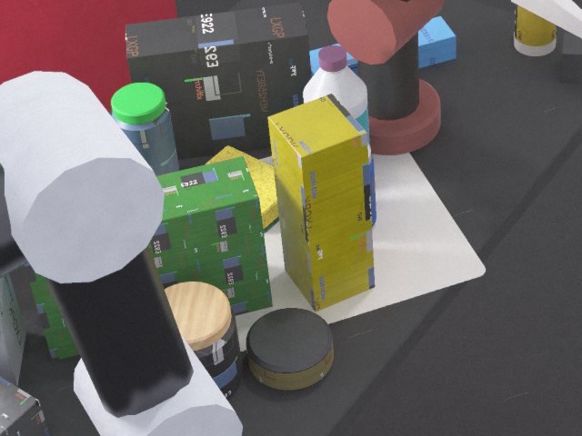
Which is the far one, the can @ [290, 349] or point [137, 356]? Reply in plain English.
the can @ [290, 349]
Which is the far one, point [261, 165] or point [216, 429]? Reply in plain English.
point [261, 165]
how far past point [168, 268] is point [406, 107], depth-wise
Round it. Reply in plain English.
by 0.2 meters
camera to the box @ [224, 74] distance pls
Round it. Reply in plain English.
Close to 1.6 meters.
Given 0.7 meters, is point [239, 285] nearer the camera than that?
No
